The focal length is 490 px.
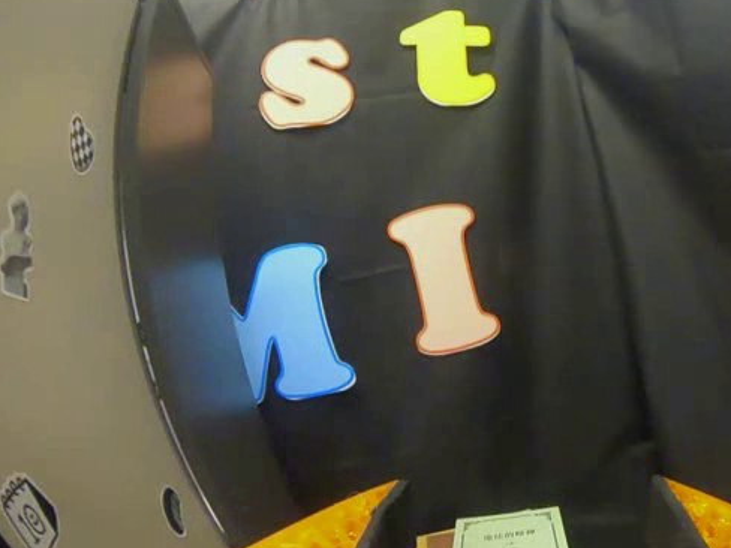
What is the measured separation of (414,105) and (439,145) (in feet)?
0.38

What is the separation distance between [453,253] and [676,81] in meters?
0.59

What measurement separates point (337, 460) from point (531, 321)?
50.4 cm

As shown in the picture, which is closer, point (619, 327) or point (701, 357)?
point (701, 357)

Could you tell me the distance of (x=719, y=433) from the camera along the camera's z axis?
63.4 centimetres

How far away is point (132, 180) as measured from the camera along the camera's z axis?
1.220 feet

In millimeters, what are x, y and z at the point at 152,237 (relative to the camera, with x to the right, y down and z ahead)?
(-201, -38, 409)

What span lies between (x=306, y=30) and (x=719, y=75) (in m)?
0.85

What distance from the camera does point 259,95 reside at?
2.946 feet

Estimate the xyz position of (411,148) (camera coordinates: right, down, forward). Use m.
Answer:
(0.082, -0.289, 0.946)

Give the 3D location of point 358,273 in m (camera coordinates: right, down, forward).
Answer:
(-0.013, -0.002, 0.909)

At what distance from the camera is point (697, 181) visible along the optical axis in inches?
26.73

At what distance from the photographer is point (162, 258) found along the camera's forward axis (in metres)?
0.43

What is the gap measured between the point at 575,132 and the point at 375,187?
0.44 meters

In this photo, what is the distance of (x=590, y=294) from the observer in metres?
0.85

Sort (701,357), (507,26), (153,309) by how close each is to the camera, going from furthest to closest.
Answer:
(507,26), (701,357), (153,309)

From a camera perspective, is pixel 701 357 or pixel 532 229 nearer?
pixel 701 357

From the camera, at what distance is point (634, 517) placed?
0.79 m

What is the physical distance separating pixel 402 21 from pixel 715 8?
26.57 inches

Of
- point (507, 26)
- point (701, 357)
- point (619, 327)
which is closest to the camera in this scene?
point (701, 357)

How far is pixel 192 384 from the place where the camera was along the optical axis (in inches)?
17.42

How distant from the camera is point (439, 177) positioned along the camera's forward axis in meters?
0.94
